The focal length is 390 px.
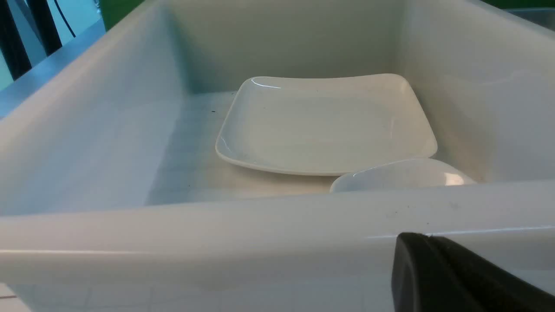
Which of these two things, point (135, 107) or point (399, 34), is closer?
point (135, 107)

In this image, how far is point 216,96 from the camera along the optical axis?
58.9 cm

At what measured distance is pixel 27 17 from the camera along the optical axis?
86.1 centimetres

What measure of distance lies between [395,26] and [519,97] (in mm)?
274

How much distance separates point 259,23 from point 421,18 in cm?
21.8

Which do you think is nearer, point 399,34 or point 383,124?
point 383,124

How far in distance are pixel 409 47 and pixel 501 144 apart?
24.9cm

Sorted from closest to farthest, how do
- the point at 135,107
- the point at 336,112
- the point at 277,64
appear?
the point at 135,107, the point at 336,112, the point at 277,64

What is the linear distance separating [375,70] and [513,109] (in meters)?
0.280

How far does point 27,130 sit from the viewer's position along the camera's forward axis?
0.254 metres

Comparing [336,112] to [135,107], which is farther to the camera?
[336,112]

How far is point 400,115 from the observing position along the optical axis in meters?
0.479

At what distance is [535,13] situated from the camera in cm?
58.5

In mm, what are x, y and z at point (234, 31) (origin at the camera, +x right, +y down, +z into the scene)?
(-64, -185, 561)

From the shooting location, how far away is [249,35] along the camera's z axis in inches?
22.23

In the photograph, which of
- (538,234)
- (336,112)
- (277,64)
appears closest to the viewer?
(538,234)

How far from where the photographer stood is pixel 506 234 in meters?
0.141

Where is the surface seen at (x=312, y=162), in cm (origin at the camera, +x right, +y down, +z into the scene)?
(3.5, 0.1, 40.9)

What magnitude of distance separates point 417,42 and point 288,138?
235mm

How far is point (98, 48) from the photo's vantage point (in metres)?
0.382

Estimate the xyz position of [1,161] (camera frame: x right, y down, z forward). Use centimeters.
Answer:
(-16.2, 0.1, 22.9)

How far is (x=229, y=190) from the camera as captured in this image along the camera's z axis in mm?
392

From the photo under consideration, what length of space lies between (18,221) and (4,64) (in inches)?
34.27
